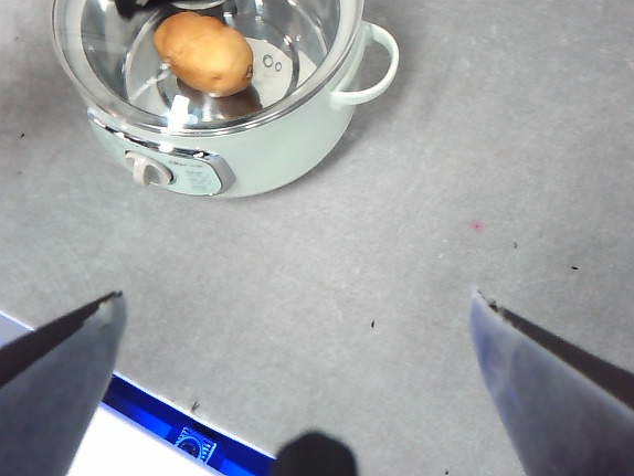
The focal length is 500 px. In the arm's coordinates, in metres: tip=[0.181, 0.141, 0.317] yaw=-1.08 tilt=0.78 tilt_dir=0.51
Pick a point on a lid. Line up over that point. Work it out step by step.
Lid: pixel (295, 9)
Where the gripper would land: (310, 386)
Gap right in the picture ≈ -0.017 m
Gap up in the picture ≈ 0.329 m
Picture right, in the arm's axes = (cos(yaw), sin(yaw)) = (cos(-1.08), sin(-1.08)) = (0.471, -0.882)
Picture up, in the arm's axes = (-sin(yaw), cos(yaw)) = (0.882, 0.471)
Move = gap right × picture right + gap up × picture up = -0.017 × (0.471, -0.882) + 0.329 × (0.882, 0.471) = (0.282, 0.170) m
Goal = tip + move = (0.181, 0.141) + (0.282, 0.170) = (0.463, 0.311) m
Length of the move = √(0.282² + 0.170²) = 0.329 m
Lined up already (within 0.02 m)? 0.329 ≥ 0.02, so no
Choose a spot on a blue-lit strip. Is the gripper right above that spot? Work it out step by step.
Blue-lit strip: pixel (128, 399)
Where the gripper would land: (310, 386)
Gap right in the picture ≈ -0.153 m
Gap up in the picture ≈ -0.010 m
Picture right, in the arm's axes = (cos(yaw), sin(yaw)) = (cos(-1.08), sin(-1.08)) = (0.471, -0.882)
Picture up, in the arm's axes = (-sin(yaw), cos(yaw)) = (0.882, 0.471)
Move = gap right × picture right + gap up × picture up = -0.153 × (0.471, -0.882) + (-0.010) × (0.882, 0.471) = (-0.081, 0.130) m
Goal = tip + move = (0.181, 0.141) + (-0.081, 0.130) = (0.100, 0.271) m
Length of the move = √((-0.081)² + 0.130²) = 0.153 m
Lined up (within 0.02 m)? 0.153 ≥ 0.02, so no
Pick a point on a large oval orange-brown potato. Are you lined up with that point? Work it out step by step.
Large oval orange-brown potato: pixel (207, 53)
Where the gripper would land: (310, 386)
Gap right in the picture ≈ -0.086 m
Gap up in the picture ≈ 0.245 m
Picture right, in the arm's axes = (cos(yaw), sin(yaw)) = (cos(-1.08), sin(-1.08)) = (0.471, -0.882)
Picture up, in the arm's axes = (-sin(yaw), cos(yaw)) = (0.882, 0.471)
Move = gap right × picture right + gap up × picture up = -0.086 × (0.471, -0.882) + 0.245 × (0.882, 0.471) = (0.176, 0.191) m
Goal = tip + move = (0.181, 0.141) + (0.176, 0.191) = (0.357, 0.332) m
Length of the move = √(0.176² + 0.191²) = 0.260 m
Lined up (within 0.02 m)? 0.260 ≥ 0.02, so no
